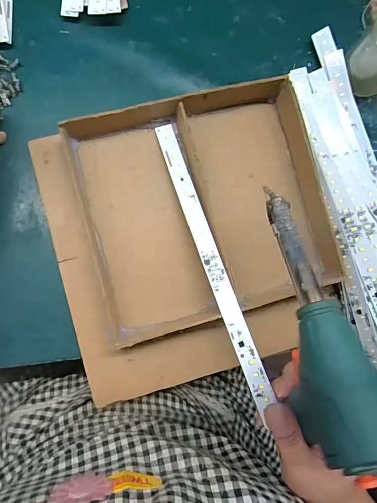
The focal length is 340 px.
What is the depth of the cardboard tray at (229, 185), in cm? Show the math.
Edge pixels: (89, 231), (315, 172)
Physical size ≈ 21.9 cm
Apparent size = √((315 - 89)² + (231 - 172)²) = 234 px
Distance = focal length × physical size / apparent size = 340 × 21.9 / 234 = 31.8 cm
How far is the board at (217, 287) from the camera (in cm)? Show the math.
Edge pixels: (160, 125), (267, 406)
Physical size ≈ 26.9 cm
Apparent size = √((267 - 160)² + (406 - 125)²) = 301 px
Distance = focal length × physical size / apparent size = 340 × 26.9 / 301 = 30.4 cm
